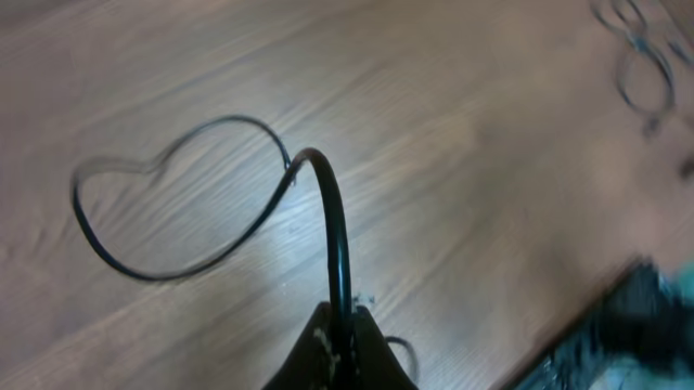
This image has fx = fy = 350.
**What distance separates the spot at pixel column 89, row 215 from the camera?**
16.4 in

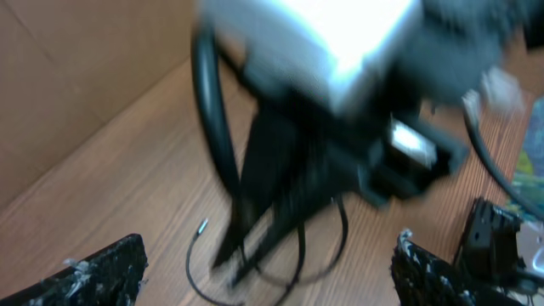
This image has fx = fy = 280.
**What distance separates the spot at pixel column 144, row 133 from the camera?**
23.9 in

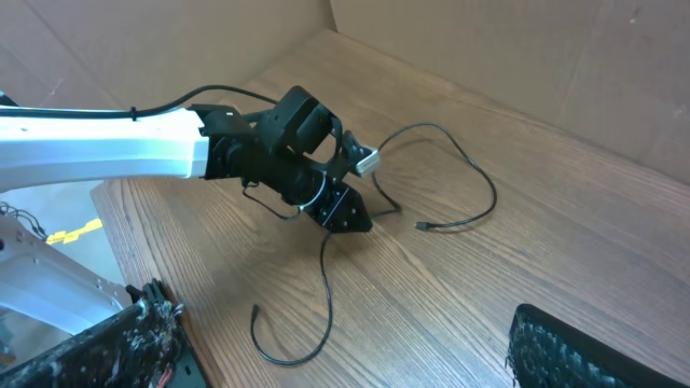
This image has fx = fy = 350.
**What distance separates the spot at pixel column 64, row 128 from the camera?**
11.4 in

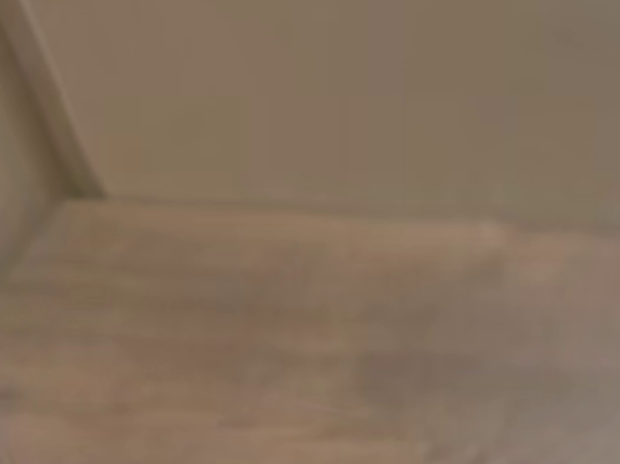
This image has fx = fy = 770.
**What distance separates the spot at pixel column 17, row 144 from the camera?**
33.6 in

